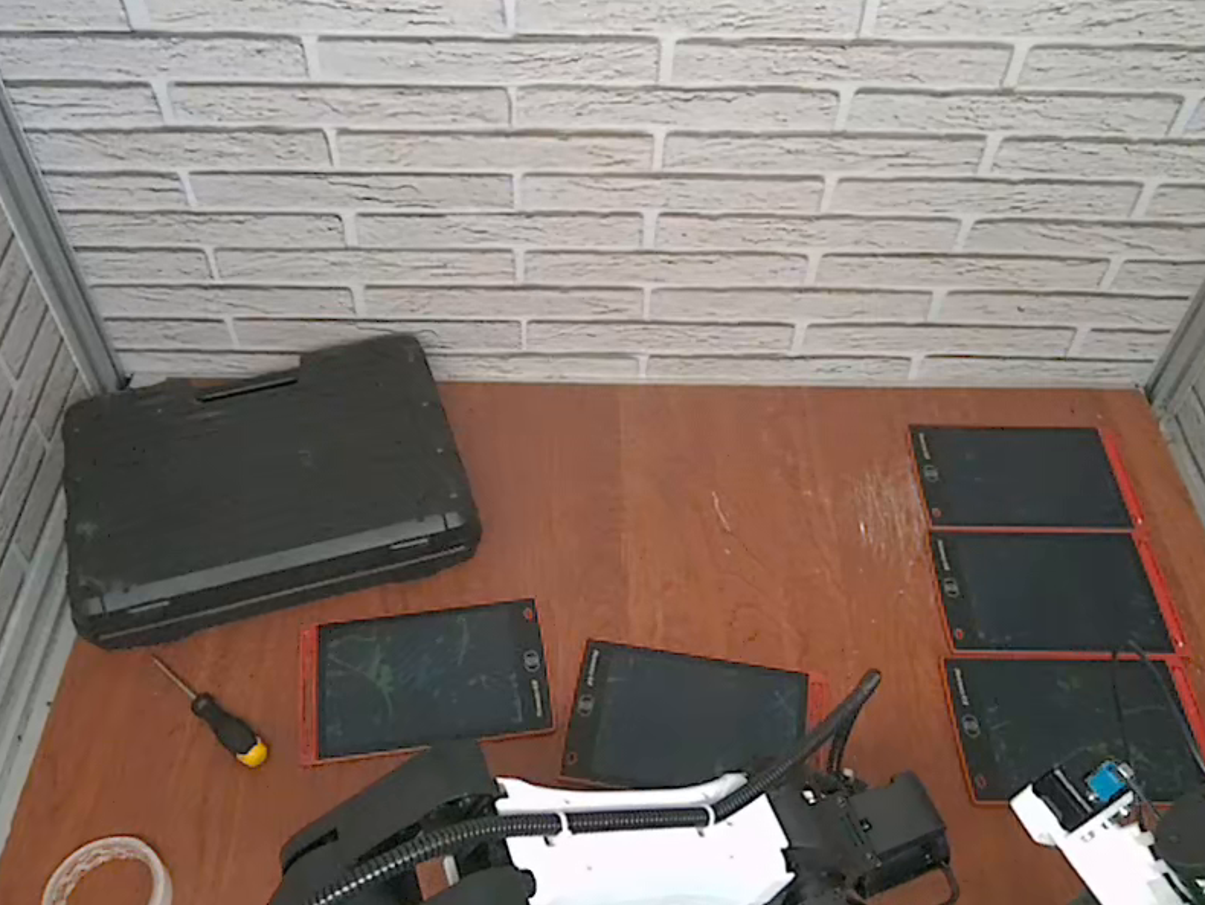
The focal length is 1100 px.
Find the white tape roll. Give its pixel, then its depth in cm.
(86, 853), 87.9 cm
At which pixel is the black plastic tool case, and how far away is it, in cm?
(337, 469), 108.0 cm
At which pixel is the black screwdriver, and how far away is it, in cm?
(250, 751), 93.3 cm
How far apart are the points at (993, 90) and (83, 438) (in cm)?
92.9
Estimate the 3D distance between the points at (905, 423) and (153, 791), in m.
0.828
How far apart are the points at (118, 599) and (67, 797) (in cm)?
17.0
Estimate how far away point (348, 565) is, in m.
1.006
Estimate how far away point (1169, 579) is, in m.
1.076
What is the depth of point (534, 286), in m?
1.174
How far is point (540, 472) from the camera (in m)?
1.115
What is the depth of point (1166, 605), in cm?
105.7
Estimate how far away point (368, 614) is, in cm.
103.9
